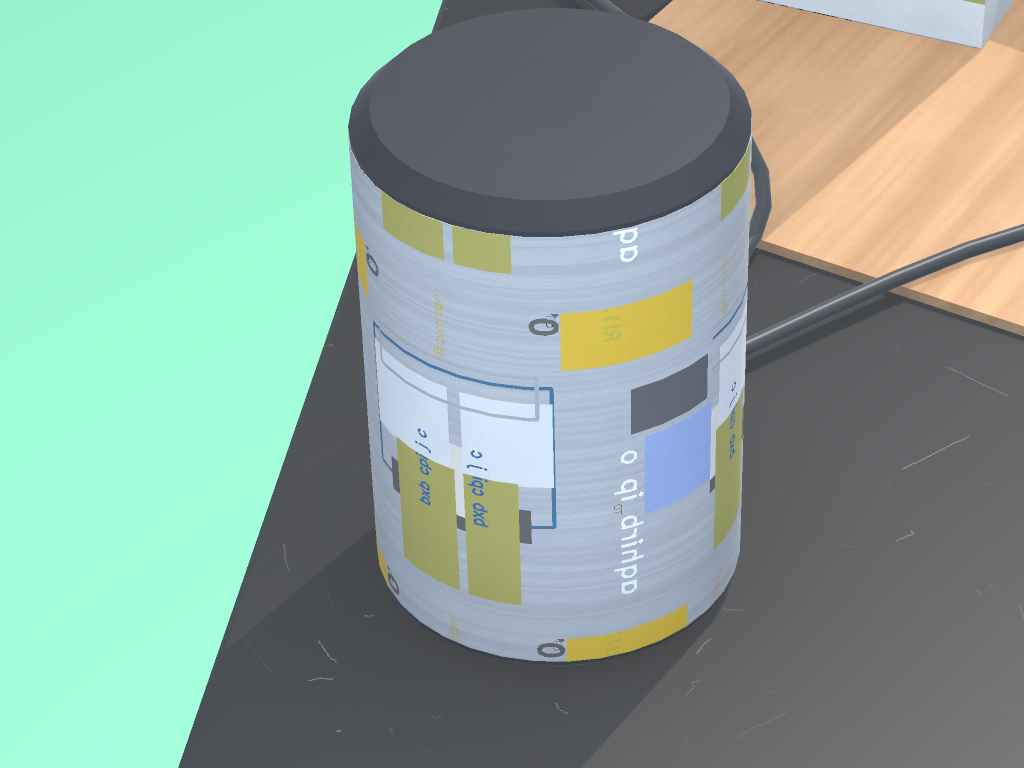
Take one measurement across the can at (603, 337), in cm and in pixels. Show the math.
True size ~ 7.2 cm
Edges: (362, 337), (745, 337)
Size in the image = 745 - 362 = 383 px
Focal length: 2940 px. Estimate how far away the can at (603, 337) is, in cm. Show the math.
Distance from the camera = focal length * true size / size in the image = 2940 * 7.2 / 383 = 55.3 cm
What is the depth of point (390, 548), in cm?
58.1
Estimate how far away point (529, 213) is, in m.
0.511
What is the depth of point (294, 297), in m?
1.708
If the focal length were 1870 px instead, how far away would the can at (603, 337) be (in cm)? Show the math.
Distance from the camera = focal length * true size / size in the image = 1870 * 7.2 / 383 = 35.2 cm
